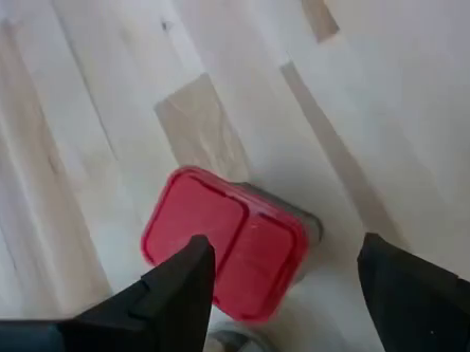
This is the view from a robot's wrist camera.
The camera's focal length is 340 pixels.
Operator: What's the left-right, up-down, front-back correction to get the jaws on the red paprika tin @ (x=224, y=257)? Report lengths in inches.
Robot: 0.9 inches to the left, 0.9 inches down, 1.4 inches forward
